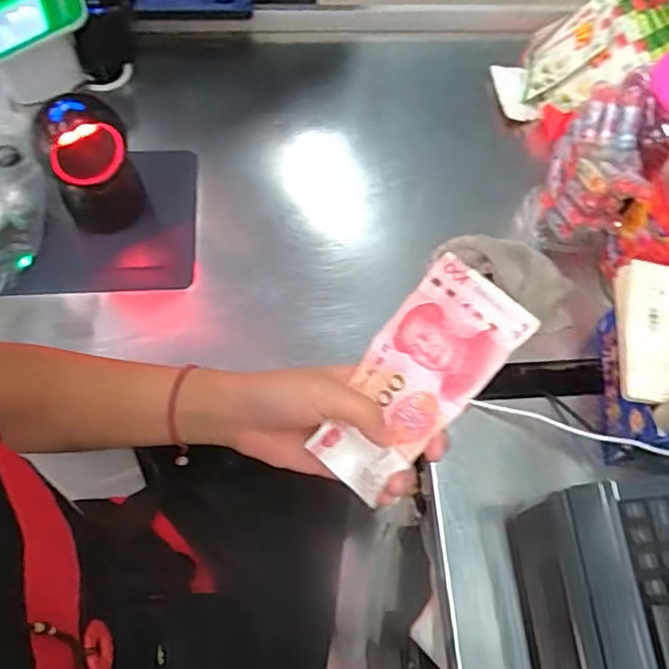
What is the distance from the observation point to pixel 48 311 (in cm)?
67.8

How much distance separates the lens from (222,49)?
0.85 meters

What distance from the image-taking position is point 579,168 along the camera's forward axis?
65.7 cm

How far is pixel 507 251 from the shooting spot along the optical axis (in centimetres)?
70.7

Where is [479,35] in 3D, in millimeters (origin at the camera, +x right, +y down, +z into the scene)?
(214, -443, 897)

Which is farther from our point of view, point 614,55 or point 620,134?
point 614,55

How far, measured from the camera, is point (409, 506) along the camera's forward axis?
70.7 centimetres

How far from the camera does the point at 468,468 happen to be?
0.63 meters

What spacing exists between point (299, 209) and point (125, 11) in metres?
0.34

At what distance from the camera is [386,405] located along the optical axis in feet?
1.27

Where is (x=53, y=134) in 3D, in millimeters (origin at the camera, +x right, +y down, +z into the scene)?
(-280, -199, 603)

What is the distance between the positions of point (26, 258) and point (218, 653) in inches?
18.65

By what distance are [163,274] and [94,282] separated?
76mm

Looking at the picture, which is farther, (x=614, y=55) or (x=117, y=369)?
(x=614, y=55)

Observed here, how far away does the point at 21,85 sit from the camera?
0.78 m

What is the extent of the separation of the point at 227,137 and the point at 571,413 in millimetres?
559

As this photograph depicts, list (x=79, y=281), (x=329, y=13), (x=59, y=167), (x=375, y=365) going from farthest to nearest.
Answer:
(x=329, y=13) > (x=79, y=281) > (x=59, y=167) > (x=375, y=365)

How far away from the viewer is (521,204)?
78.6 centimetres

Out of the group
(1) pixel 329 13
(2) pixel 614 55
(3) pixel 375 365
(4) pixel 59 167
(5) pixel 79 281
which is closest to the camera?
(3) pixel 375 365

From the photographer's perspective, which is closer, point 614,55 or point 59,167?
point 59,167

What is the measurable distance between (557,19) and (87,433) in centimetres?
83.7

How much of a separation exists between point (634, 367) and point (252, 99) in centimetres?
60.1

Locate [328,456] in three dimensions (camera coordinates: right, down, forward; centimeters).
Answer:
(-0.3, 7.5, 37.4)
